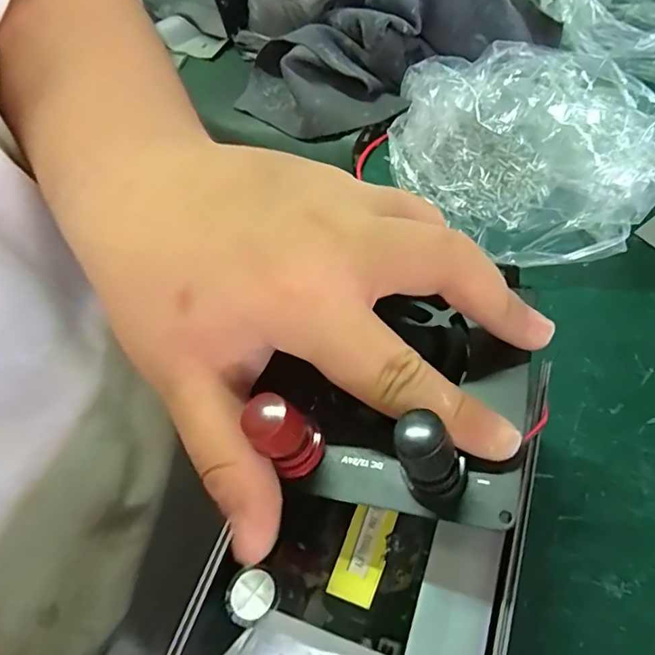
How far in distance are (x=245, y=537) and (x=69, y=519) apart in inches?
4.71

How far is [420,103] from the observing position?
30.4 cm

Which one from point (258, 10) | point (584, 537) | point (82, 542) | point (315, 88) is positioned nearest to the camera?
point (584, 537)

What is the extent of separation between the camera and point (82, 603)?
0.788 ft

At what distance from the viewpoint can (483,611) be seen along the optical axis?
163 mm

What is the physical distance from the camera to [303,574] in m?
0.22

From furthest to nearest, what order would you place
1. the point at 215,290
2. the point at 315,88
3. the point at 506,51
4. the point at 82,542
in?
the point at 315,88
the point at 506,51
the point at 82,542
the point at 215,290

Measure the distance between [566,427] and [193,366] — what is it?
179mm

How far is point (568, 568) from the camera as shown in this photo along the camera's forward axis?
0.21m

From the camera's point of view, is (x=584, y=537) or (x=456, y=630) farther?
(x=584, y=537)

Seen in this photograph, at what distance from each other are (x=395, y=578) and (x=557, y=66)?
0.32 metres

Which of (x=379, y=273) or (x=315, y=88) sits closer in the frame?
(x=379, y=273)

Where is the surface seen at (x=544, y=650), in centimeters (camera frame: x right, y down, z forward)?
(8.7, 12.8, 20.5)

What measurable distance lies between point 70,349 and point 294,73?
23.9cm

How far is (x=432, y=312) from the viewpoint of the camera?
0.622 ft

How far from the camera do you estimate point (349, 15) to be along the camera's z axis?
1.166 feet

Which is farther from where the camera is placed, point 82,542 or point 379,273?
point 82,542

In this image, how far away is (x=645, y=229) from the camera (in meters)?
0.28

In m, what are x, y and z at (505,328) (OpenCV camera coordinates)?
(0.059, 0.000, 0.160)

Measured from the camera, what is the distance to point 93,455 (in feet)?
0.80

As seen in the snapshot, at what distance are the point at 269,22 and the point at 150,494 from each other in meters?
0.36

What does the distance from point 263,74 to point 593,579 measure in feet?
1.26

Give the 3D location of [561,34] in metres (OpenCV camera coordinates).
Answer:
(0.179, -0.224, 0.350)
